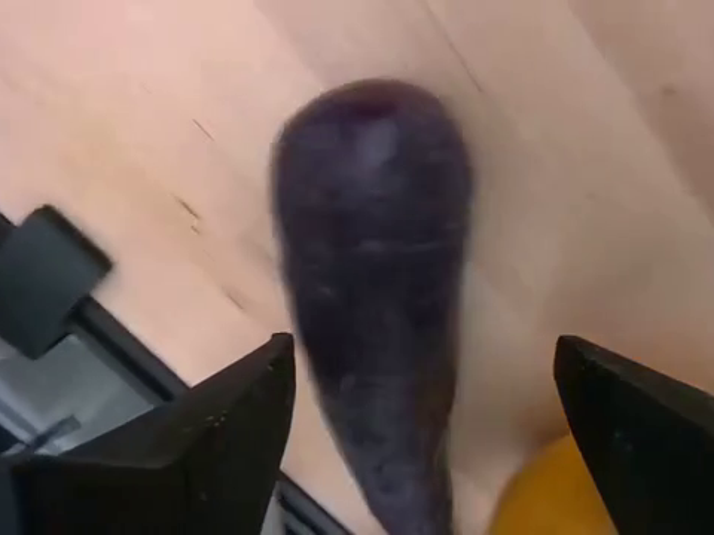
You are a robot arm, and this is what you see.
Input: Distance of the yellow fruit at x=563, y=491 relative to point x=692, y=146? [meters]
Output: Around 0.075 meters
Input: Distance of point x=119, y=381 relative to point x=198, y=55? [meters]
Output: Around 0.111 meters
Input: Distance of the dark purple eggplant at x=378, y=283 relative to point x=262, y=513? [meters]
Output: Around 0.046 meters
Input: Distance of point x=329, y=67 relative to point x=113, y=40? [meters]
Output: Around 0.052 meters
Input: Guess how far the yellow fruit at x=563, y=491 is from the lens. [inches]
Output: Around 3.9 inches
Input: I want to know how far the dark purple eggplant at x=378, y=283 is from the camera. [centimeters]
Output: Around 9.0 centimeters
